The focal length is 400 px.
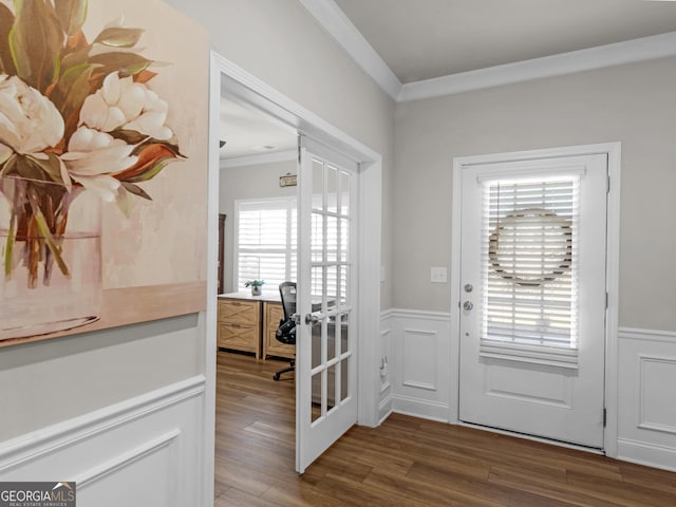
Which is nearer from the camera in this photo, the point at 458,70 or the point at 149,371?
the point at 149,371

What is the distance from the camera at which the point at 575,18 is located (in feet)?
7.48

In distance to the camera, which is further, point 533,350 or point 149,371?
point 533,350

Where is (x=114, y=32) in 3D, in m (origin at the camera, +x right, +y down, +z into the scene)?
(-0.64, -0.63, 1.13)

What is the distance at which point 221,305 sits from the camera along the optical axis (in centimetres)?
518

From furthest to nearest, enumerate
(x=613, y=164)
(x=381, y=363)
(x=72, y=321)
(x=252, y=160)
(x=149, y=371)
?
(x=252, y=160)
(x=381, y=363)
(x=613, y=164)
(x=149, y=371)
(x=72, y=321)

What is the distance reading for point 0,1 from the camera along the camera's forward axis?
899 millimetres

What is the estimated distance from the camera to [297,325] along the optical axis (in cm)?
234

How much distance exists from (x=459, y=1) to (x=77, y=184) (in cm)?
210

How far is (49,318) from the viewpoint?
101 centimetres

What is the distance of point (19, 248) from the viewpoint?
3.11 ft

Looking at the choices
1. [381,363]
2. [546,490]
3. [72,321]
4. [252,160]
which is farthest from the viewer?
[252,160]

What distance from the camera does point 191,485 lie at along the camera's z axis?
1461mm

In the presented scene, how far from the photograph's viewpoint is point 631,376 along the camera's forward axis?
2572mm

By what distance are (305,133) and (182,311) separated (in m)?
1.32

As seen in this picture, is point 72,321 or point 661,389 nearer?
point 72,321

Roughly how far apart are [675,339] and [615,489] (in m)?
0.99

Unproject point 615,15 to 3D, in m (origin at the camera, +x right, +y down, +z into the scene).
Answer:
(1.57, -1.35, 2.24)

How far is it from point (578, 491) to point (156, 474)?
2.20 meters

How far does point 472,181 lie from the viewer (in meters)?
3.02

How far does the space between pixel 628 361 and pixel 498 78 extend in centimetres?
214

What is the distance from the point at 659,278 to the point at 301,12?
2661 mm

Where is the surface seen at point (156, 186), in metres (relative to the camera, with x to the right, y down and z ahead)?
(-0.58, -0.22, 1.27)
